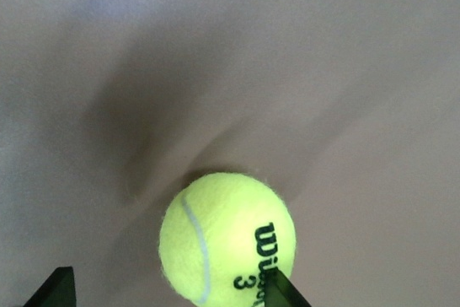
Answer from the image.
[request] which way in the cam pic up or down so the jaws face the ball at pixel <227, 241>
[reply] up
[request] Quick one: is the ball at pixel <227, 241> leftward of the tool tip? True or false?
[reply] false
